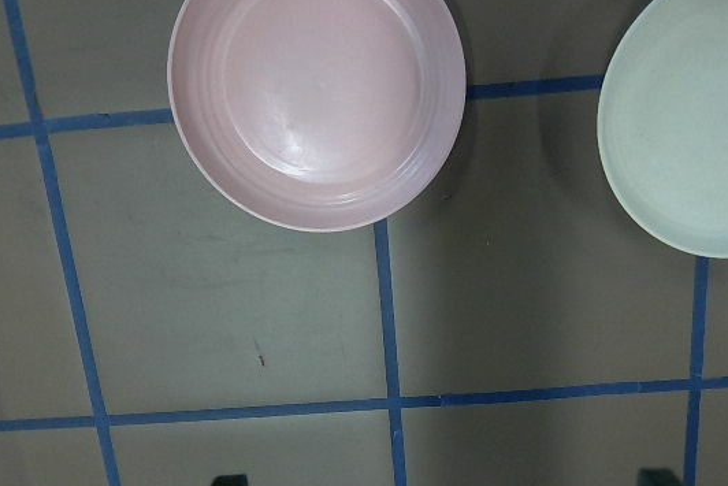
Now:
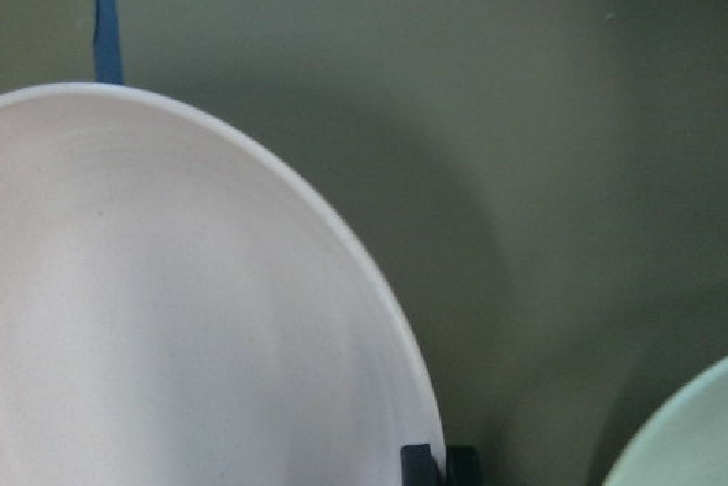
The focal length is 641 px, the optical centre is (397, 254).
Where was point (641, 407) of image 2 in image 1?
[634, 1]
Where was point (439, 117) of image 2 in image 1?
out of view
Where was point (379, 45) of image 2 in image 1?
out of view
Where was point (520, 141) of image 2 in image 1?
out of view
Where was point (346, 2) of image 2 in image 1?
out of view
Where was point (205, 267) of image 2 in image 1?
out of view
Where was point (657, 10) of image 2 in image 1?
out of view
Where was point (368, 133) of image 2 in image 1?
out of view
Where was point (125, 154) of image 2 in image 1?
out of view
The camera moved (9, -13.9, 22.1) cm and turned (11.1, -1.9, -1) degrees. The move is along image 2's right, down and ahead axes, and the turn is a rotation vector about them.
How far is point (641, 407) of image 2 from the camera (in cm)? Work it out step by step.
Match in image 1: (634, 1)
Lens distortion: small
Without the rotation = (634, 1) rotated by (-11.1, 1.9, 1) degrees = (648, 138)
Shift in y = 138 - 407 = -269 px
Pixels from centre = 138 - 254 = -116 px
Depth = (focal length * move down - pixels from centre * move ahead) / shift = (641 * (-13.9) - (-116) * 22.1) / (-269) = (-8909.9 - (-2563.6)) / (-269) = -6346.3 / (-269) = 23.6 cm
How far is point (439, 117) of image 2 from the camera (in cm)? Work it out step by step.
Match in image 1: out of view, so can't triangulate
Depth: about 22.4 cm
